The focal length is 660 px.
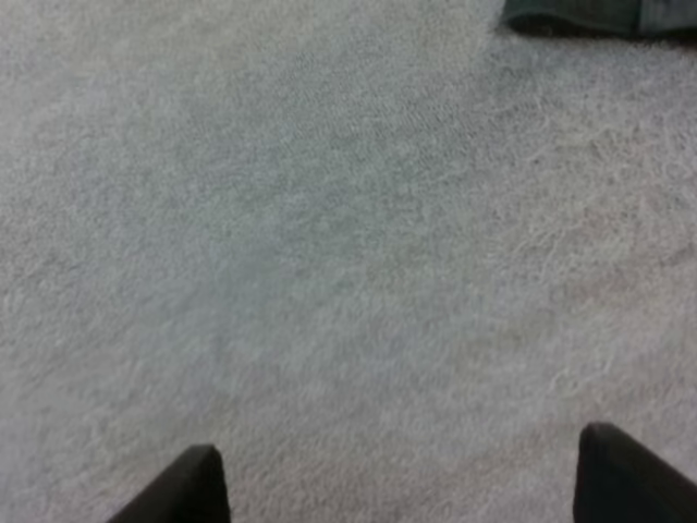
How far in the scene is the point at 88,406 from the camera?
247 mm

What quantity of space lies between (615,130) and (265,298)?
0.497 feet

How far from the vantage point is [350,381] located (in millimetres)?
239

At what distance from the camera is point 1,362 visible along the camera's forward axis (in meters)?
0.26

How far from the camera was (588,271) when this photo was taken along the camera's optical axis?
244 mm

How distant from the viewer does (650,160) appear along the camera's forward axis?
0.26m

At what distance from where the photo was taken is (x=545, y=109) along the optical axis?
0.27 m

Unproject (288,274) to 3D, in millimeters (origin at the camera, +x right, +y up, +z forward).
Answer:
(-29, -1, 256)

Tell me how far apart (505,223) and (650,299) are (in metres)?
0.06

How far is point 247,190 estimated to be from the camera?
0.27 metres

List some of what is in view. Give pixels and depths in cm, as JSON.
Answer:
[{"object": "bare white foam mat", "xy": [327, 272], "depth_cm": 25.5}]

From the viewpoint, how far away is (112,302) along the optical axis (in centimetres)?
26.0

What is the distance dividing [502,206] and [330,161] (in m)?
0.07

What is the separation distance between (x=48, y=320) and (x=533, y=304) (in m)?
0.19

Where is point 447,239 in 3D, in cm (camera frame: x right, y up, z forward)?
(3.2, 1.3, 25.4)
